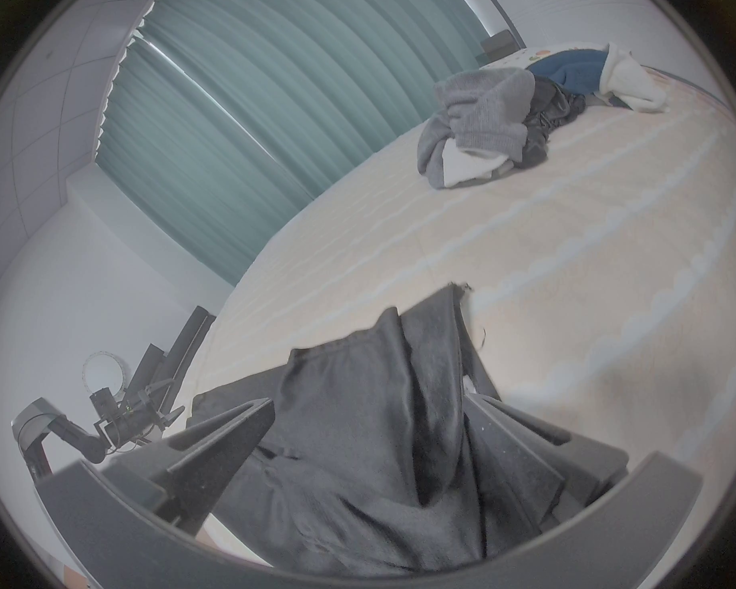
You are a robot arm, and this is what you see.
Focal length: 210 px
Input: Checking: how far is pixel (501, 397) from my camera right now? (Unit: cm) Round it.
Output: 10 centimeters
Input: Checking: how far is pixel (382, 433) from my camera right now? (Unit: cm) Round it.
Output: 13 centimeters
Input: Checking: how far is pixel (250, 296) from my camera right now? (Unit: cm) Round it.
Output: 66 centimeters
